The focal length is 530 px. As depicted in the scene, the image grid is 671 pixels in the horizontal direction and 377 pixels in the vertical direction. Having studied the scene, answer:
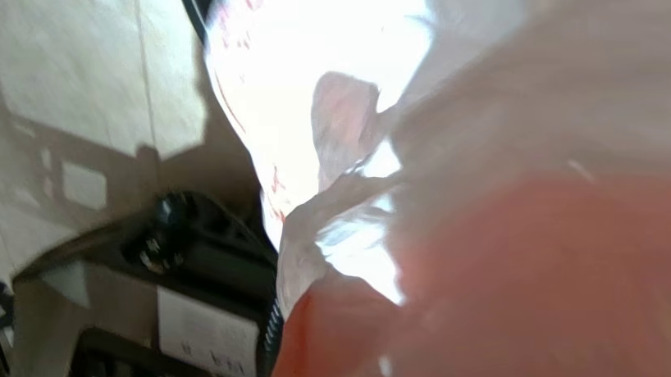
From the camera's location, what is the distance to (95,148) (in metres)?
0.748

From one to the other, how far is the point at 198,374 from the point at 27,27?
460mm

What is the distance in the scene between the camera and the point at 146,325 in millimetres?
486

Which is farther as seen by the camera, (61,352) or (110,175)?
(110,175)

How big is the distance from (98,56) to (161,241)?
305 millimetres

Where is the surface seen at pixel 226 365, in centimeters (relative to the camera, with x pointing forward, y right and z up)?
(48.0, -9.6, -15.9)

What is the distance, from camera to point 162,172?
73.2 cm

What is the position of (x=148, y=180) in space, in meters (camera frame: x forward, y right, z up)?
(0.748, -0.248, 0.009)

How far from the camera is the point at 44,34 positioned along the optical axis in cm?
67.1

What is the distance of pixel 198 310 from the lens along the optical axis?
0.451m

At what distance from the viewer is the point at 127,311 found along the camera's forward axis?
0.484 metres

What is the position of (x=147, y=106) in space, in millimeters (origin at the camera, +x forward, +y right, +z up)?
(680, -225, 98)

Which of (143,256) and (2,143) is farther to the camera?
(2,143)

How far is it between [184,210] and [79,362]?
0.748 feet

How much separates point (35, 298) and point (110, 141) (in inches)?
10.47

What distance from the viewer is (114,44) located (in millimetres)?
646

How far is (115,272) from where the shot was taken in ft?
1.514

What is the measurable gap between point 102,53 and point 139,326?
1.113 feet

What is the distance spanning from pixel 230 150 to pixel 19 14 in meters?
0.280

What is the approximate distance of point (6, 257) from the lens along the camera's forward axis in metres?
0.954
